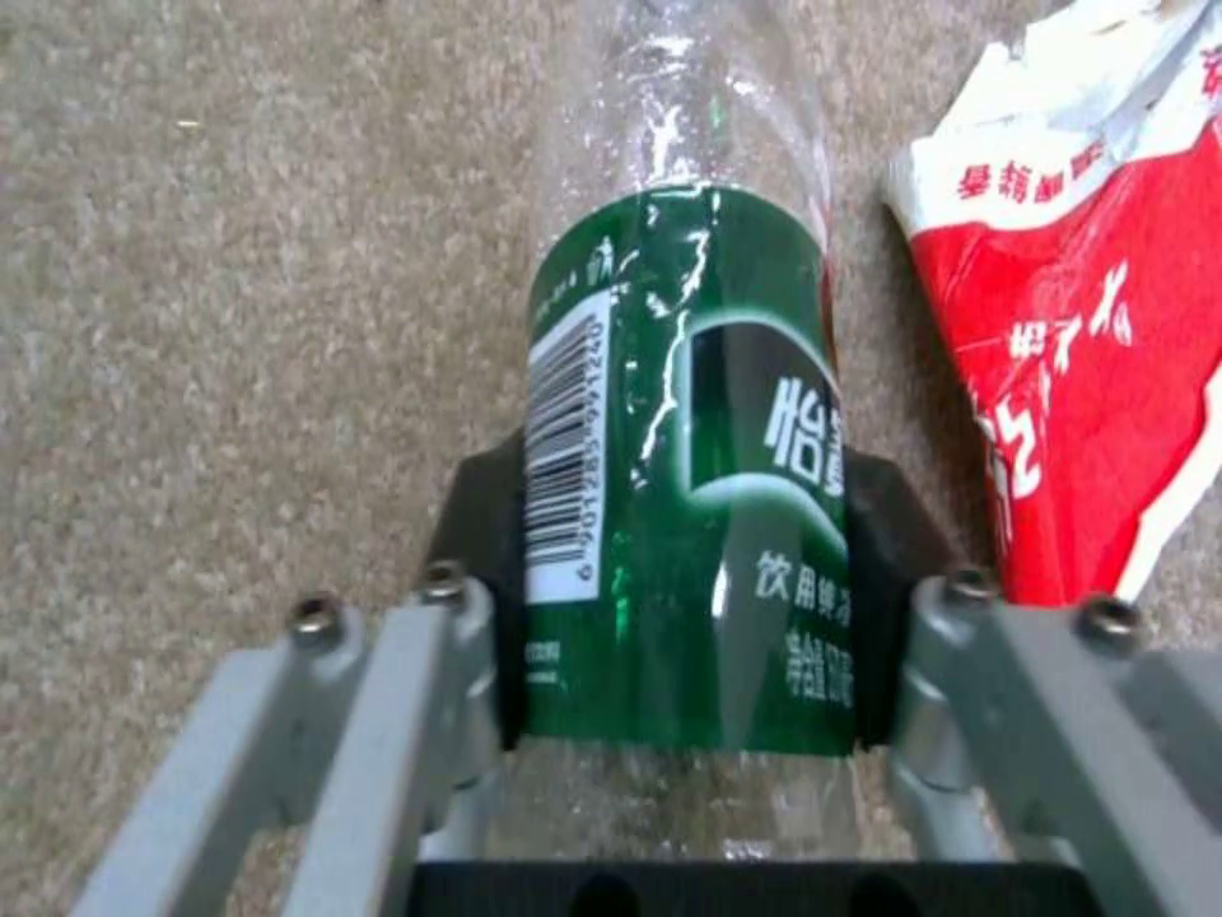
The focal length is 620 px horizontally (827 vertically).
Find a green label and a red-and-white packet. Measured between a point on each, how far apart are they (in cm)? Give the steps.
Green label: pixel (689, 562), depth ≈ 8.3 cm
Red-and-white packet: pixel (1058, 208), depth ≈ 13.8 cm
Offset across the image ≈ 10.4 cm
Depth offset = 13.8 - 8.3 = 5.5 cm
Total distance = √(offset across the image² + depth offset²) = √(10.4² + 5.5²) = 11.8 cm
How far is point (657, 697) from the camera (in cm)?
8.1
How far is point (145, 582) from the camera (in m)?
0.113
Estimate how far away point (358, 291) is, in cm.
13.6
